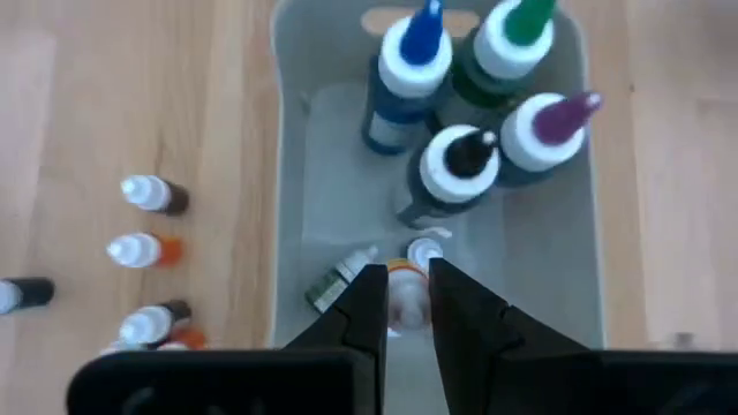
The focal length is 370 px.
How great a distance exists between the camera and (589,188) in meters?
0.160

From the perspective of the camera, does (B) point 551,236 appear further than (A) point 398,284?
Yes

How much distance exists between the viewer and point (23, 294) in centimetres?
19.2

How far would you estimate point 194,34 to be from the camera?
0.245 meters

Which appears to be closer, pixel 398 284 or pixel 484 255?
pixel 398 284

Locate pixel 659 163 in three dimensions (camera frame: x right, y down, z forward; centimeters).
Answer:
(19.3, -3.1, 24.9)

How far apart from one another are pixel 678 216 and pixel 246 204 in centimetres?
28.0

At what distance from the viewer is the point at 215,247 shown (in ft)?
0.745

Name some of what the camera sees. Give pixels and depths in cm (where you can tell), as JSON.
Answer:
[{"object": "grey tray", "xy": [290, 173]}, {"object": "small orange food coloring bottle", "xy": [406, 277], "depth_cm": 10.0}]

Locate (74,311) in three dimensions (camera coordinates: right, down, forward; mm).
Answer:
(-174, 60, 217)

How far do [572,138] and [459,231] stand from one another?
0.341ft

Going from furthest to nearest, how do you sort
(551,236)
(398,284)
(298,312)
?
(298,312) → (551,236) → (398,284)

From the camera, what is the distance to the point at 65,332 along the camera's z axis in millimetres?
216

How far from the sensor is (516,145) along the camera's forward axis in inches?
5.71

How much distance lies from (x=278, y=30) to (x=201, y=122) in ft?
0.336

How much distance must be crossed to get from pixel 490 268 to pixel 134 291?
0.215 m

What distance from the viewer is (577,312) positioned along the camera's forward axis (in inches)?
6.56

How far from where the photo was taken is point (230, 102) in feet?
0.788
